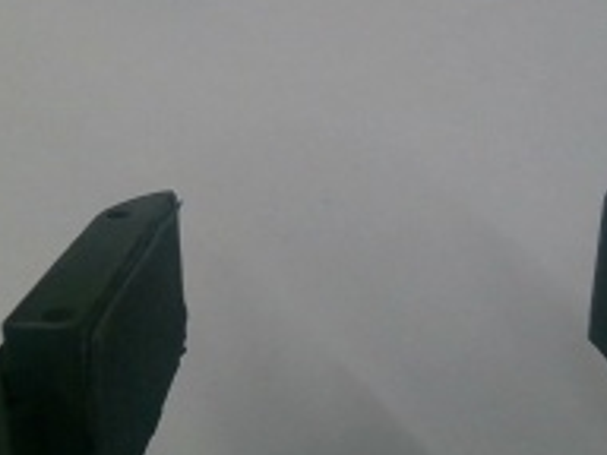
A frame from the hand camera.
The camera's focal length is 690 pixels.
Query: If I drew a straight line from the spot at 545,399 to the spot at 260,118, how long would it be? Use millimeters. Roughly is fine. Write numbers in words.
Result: One hundred one millimetres
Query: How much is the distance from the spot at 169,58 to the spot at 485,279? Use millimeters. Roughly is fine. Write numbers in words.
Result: One hundred eleven millimetres
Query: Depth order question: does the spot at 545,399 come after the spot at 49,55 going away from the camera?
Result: No
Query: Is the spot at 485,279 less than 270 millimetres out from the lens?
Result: Yes
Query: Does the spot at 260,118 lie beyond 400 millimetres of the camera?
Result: No
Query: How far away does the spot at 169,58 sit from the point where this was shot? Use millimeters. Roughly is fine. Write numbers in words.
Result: Two hundred two millimetres
